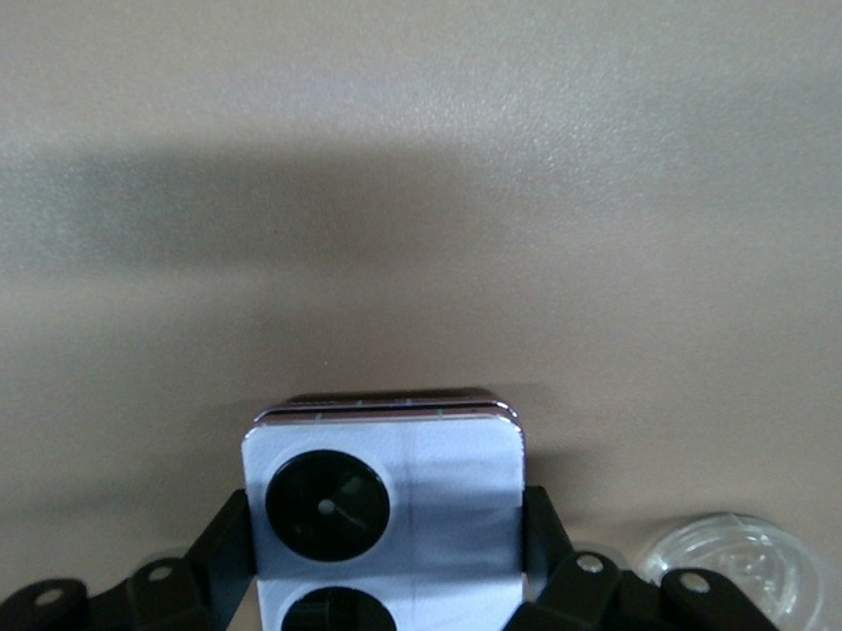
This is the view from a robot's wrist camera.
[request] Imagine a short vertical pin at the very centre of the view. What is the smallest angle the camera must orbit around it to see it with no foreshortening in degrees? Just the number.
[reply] 75
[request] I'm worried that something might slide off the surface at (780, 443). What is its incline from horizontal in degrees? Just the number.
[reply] 0
